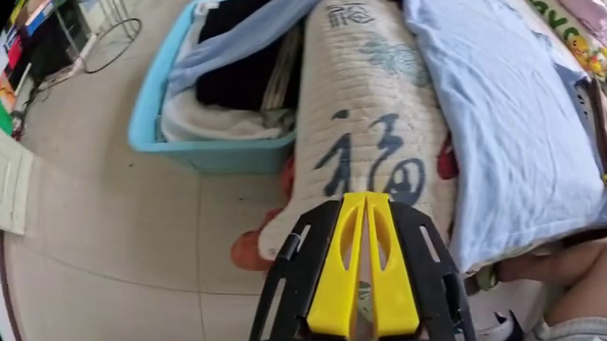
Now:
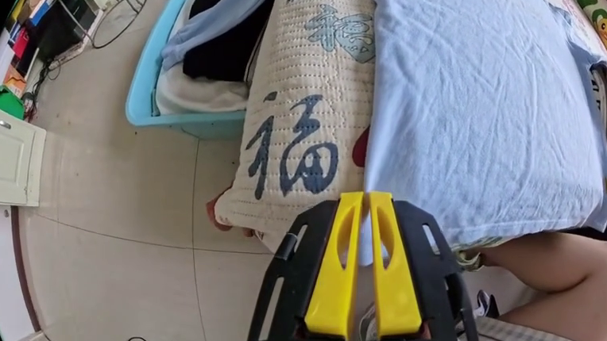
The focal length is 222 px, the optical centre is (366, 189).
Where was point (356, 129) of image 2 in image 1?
[435, 146]
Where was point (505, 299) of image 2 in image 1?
[522, 311]
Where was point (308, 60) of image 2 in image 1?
[375, 81]
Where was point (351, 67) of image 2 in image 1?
[413, 91]
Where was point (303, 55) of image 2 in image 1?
[369, 77]
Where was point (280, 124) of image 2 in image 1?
[359, 140]
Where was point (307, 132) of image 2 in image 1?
[393, 148]
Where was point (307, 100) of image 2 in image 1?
[385, 118]
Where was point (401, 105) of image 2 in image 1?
[473, 125]
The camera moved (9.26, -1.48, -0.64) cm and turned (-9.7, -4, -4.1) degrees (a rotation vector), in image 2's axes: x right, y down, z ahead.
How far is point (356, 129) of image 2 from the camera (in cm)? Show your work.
Match in image 1: (435, 146)
Lens distortion: small
Corrected for the turn = (435, 146) rotated by (9.7, 4, 4.1) degrees = (461, 110)
Disparity in x = 461 - 356 = 105 px
Pixels from centre = 461 - 366 = 95 px
Depth = (focal length · move right - pixels from centre · move ahead) / disparity = (222 · 9.26 - 95 · (-0.64)) / 105 = (2055.72 - (-60.8)) / 105 = 2116.52 / 105 = 20.2 cm
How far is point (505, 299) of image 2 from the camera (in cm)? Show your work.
Match in image 1: (522, 311)
Lens distortion: too large to triangulate
Estimated depth ≈ 80.8 cm
